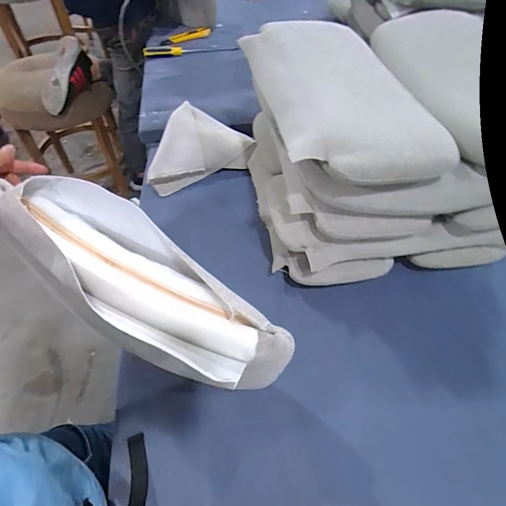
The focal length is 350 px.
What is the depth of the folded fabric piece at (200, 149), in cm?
83.5
